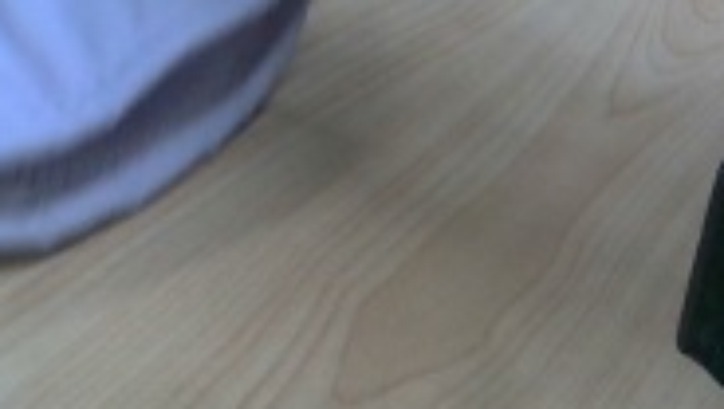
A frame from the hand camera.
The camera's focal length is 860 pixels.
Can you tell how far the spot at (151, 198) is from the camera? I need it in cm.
Roughly 18.5 cm.

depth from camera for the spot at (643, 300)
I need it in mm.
Roughly 192 mm.

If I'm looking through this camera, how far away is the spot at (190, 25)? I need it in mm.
Roughly 175 mm.

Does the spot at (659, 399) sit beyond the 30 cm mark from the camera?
No.

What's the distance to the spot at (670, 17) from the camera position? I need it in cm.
Roughly 29.5 cm.

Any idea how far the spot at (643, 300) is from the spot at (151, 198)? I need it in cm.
Roughly 10.5 cm.

